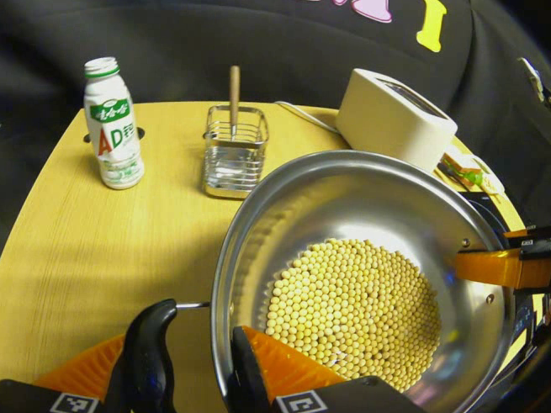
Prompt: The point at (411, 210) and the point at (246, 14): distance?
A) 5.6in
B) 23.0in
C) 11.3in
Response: B

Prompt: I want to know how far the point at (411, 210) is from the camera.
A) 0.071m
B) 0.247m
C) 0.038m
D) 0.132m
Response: B

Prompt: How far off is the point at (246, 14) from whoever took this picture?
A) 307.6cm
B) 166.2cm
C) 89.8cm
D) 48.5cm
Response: D

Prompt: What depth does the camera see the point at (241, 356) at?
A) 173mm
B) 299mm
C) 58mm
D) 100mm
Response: D

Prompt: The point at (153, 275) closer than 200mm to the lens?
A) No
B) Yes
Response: A

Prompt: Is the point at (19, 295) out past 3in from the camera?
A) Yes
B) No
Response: A

